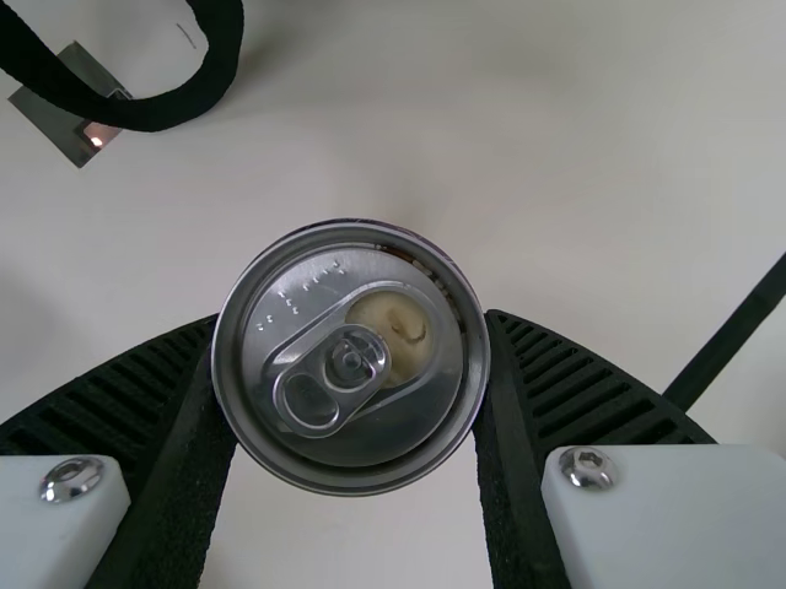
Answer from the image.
Starting at the can @ (353, 355) and applying the offset to the black strap @ (143, 111) twice, on which side of the black strap @ (143, 111) do you land, right or left?
Left
If a box is put right beside the can @ (353, 355) on its right-hand side in the picture, is it horizontally closer to the black strap @ (143, 111) than the can @ (353, 355) is?
No
Reading the photo as a north-up map, which of the can @ (353, 355) or the black strap @ (143, 111) would you reach first when walking in from its southern edge?
The can
In a depth visualization where nearer surfaces are drawn brighter, which would appear brighter, the black strap @ (143, 111) or the can @ (353, 355)?
The can
Looking from the bottom of the picture upward, is the black strap @ (143, 111) seen earlier than the can @ (353, 355)?
No
